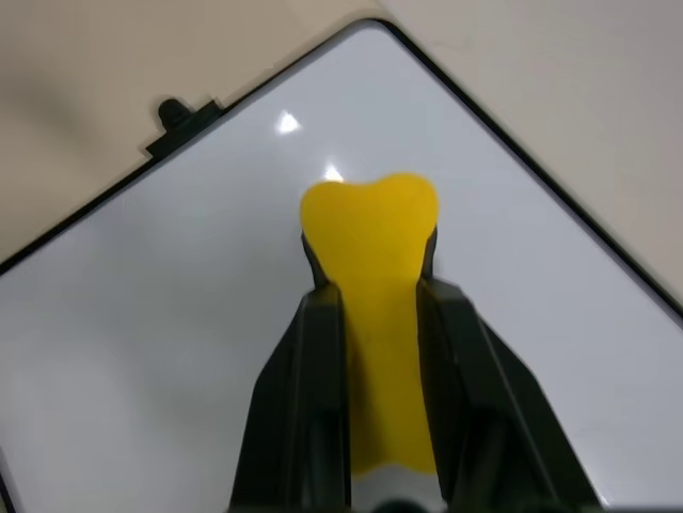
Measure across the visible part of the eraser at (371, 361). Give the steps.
True size ~ 6.8 cm
Endpoints: (369, 183), (373, 470)
Size in the image = sqrt((373 - 369)**2 + (470 - 183)**2) = 287 px
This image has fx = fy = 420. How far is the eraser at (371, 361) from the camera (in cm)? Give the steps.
Distance from the camera = focal length * true size / size in the image = 420 * 6.8 / 287 = 10.0 cm
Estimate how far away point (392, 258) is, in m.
0.100
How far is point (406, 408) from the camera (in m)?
0.092
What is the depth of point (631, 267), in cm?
11.4
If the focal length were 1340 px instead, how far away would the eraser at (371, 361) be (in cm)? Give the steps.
Distance from the camera = focal length * true size / size in the image = 1340 * 6.8 / 287 = 31.7 cm
